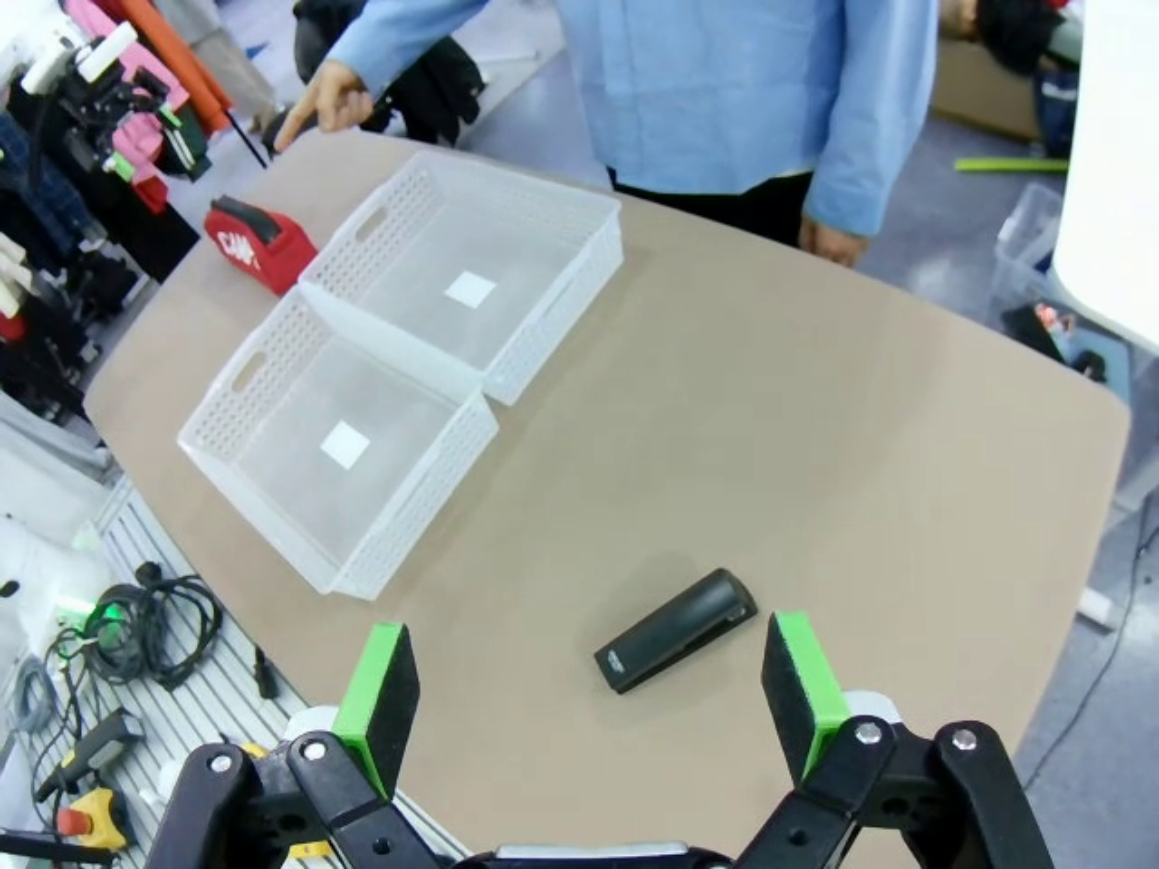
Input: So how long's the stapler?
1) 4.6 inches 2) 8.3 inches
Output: 1
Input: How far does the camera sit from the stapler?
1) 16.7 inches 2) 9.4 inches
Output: 1
